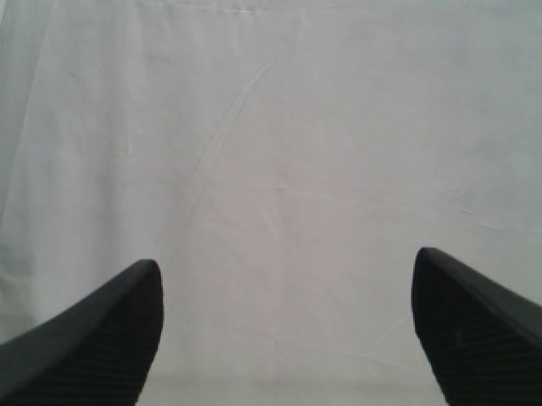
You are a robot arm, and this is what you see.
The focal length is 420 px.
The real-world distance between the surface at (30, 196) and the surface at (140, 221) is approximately 24.8 cm.
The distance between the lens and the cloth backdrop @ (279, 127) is 82.6 cm.
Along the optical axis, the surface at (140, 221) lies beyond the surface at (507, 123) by 12.3 cm.
